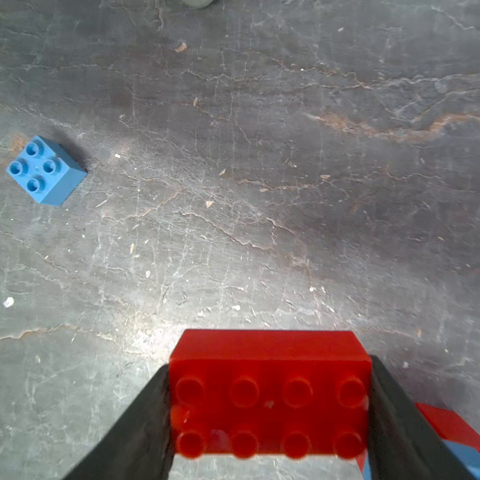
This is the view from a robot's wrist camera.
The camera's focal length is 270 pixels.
With respect to the gripper, is the square blue lego brick seen at (x=45, y=171) located on the left or on the right? Answer: Left
What is the remaining forward travel for the fingers to reach the square blue lego brick seen at (x=45, y=171)? (in m) Answer: 0.116m
In the wrist-mounted camera's picture, how far above or below the tool's aim does the square blue lego brick seen at (x=45, y=171) appear? (in m) Answer: 0.042m up
